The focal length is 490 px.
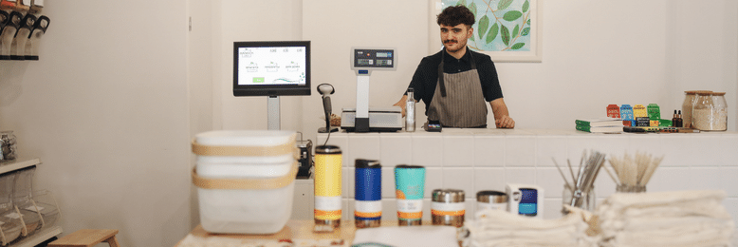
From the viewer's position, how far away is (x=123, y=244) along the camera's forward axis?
2.84 meters

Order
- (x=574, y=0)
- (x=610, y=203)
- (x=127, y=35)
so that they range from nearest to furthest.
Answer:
(x=610, y=203), (x=127, y=35), (x=574, y=0)

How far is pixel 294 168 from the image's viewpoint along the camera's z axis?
134 centimetres

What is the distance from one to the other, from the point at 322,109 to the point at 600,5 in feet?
7.15

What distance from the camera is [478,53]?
3.23 metres

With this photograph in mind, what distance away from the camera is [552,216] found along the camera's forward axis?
183 centimetres

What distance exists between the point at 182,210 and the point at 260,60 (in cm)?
123

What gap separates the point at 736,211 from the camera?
6.15ft

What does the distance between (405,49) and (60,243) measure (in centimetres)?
239

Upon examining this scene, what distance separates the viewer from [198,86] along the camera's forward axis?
2998 mm

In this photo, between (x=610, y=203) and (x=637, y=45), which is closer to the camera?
(x=610, y=203)

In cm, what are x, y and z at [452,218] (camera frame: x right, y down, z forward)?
(22, 26, 132)

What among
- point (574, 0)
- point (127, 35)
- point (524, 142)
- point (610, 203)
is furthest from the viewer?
point (574, 0)

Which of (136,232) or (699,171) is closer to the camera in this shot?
(699,171)

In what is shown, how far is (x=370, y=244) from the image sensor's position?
1.15m

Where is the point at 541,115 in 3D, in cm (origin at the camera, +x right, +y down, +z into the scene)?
(128, -6, 363)

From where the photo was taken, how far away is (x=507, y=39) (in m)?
3.58

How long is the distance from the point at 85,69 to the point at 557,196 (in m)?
2.54

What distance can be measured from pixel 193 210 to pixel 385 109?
5.14ft

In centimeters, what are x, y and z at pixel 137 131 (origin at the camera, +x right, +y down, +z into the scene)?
(-132, 5, 277)

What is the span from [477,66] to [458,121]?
14.7 inches

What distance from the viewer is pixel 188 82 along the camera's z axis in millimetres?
2768

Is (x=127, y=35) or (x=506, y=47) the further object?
(x=506, y=47)
